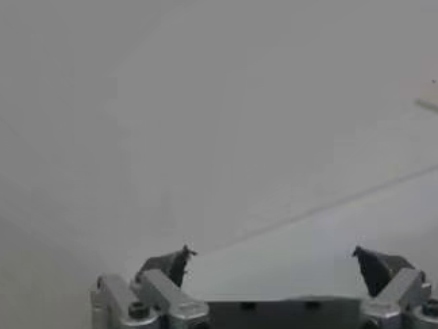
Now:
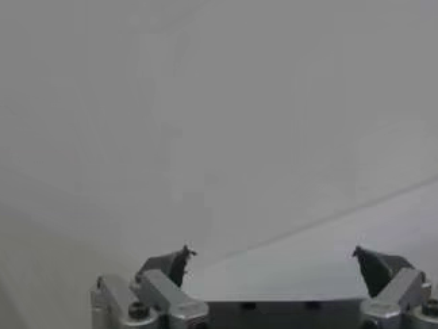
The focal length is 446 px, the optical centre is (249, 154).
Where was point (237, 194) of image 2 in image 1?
[205, 194]
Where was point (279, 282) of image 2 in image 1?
[243, 281]
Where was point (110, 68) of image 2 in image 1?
[77, 67]
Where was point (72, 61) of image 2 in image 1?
[38, 60]
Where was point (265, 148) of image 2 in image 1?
[233, 148]
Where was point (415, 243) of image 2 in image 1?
[377, 243]
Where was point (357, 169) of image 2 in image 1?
[324, 171]
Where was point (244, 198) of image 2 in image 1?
[212, 198]
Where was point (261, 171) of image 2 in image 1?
[229, 171]
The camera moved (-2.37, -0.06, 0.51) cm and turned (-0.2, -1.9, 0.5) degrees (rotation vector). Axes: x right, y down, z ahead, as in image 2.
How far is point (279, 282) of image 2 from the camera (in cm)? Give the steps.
Same point in image 1: (243, 281)
Lens distortion: small
Without the rotation = (243, 281) rotated by (0.2, 1.9, -0.5) degrees = (259, 279)
Parallax in x = 259 - 279 = -20 px
Pixels from centre = 259 - 249 = 10 px
Depth = (focal length * move right - pixels from centre * move ahead) / parallax = (446 * (-2.37) - 10 * 0.51) / (-20) = (-1057.02 - 5.1) / (-20) = -1062.12 / (-20) = 53.1 cm
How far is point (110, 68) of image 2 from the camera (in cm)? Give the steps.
Same point in image 1: (77, 67)
Lens distortion: small
Without the rotation = (77, 67) rotated by (0.2, 1.9, -0.5) degrees = (93, 68)
Parallax in x = 93 - 110 = -17 px
Pixels from centre = 93 - 249 = -156 px
Depth = (focal length * move right - pixels from centre * move ahead) / parallax = (446 * (-2.37) - (-156) * 0.51) / (-17) = (-1057.02 - (-79.56)) / (-17) = -977.46 / (-17) = 57.5 cm
